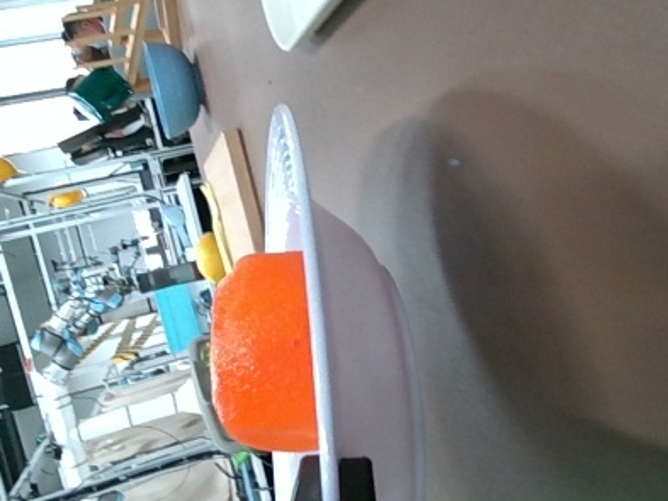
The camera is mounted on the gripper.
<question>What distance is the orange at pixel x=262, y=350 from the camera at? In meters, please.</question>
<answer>About 0.203 meters.</answer>
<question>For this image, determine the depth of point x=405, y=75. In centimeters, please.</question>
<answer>About 24.9 centimeters.</answer>
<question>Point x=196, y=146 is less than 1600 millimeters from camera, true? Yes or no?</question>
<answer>Yes.</answer>
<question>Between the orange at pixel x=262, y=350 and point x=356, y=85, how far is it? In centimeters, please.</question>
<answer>About 15.1 centimeters.</answer>
